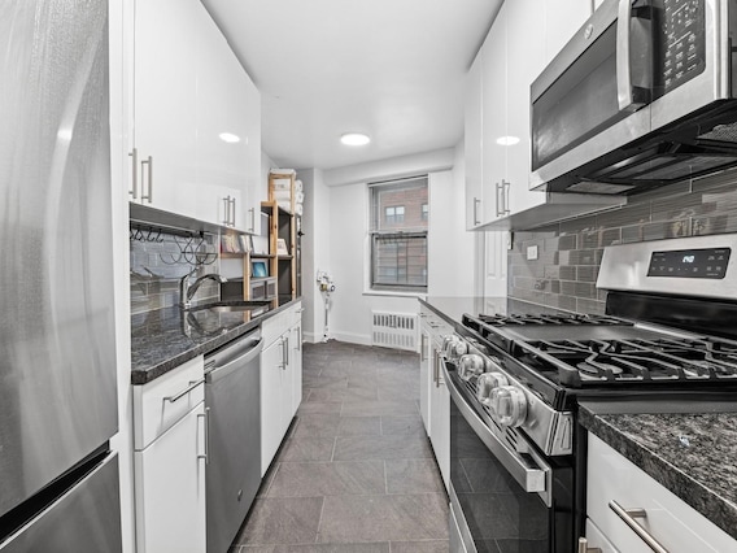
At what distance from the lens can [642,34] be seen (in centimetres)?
83

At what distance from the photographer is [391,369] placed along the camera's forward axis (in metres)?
4.24

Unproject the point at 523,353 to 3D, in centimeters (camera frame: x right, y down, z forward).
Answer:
(36, 18, 91)

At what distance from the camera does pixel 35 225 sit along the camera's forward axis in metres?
0.65

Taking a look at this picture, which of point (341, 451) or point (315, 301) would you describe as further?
point (315, 301)

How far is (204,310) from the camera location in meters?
2.34

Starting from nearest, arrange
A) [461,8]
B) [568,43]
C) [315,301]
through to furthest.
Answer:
[568,43] → [461,8] → [315,301]

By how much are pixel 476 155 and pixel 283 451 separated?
2168mm

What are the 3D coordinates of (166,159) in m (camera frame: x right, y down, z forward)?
(-0.79, -0.46, 1.56)

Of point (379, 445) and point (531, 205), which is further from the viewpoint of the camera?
point (379, 445)

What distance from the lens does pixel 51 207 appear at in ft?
2.24

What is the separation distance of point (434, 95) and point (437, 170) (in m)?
1.62

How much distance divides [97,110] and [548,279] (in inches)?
80.7

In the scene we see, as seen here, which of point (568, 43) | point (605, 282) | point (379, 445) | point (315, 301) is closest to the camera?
point (568, 43)

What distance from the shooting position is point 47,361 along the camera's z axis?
0.67 meters

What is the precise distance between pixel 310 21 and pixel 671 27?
1.93 m

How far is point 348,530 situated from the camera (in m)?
1.72

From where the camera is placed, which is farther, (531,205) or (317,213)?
(317,213)

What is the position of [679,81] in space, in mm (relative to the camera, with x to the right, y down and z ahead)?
(608, -382, 766)

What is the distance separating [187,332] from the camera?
1.50 m

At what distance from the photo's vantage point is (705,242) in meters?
1.04

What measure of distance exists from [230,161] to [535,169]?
1.64 m

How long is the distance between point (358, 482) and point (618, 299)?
1544 millimetres
